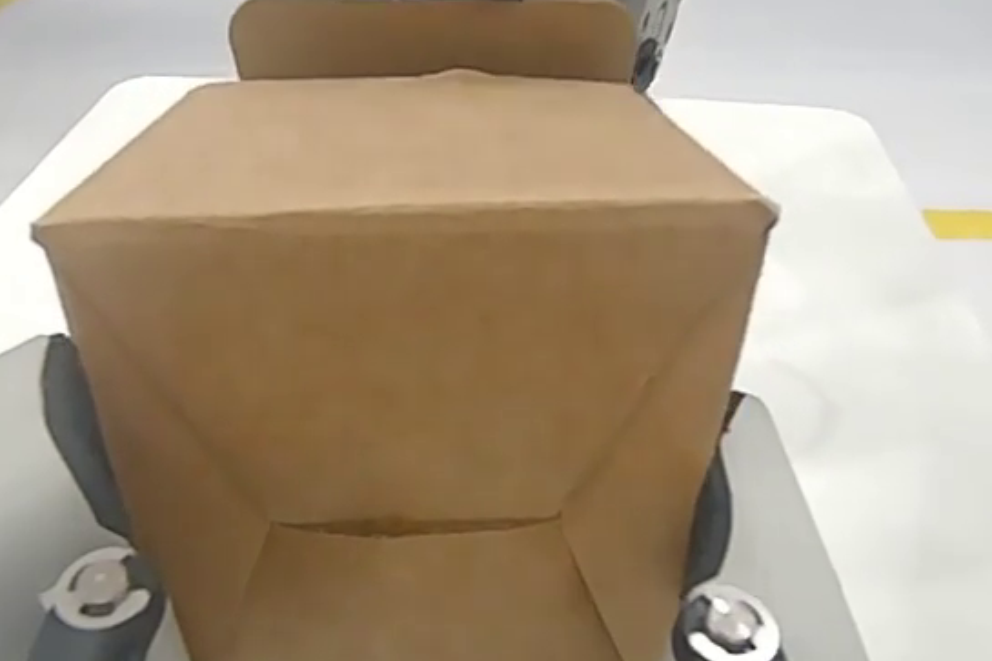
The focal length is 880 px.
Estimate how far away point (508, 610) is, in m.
0.119
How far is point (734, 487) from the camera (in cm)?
10.7
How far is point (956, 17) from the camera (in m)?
2.297
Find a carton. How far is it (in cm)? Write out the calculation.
Position in the image: (401, 310)
Opposite edges: (99, 410), (725, 403)
Size in pixels = sqrt((725 - 99)^2 + (410 - 403)^2) = 626 px
Real size: about 7.7 cm
Depth = focal length * real size / size in pixels = 880 * 7.7 / 626 = 10.8 cm
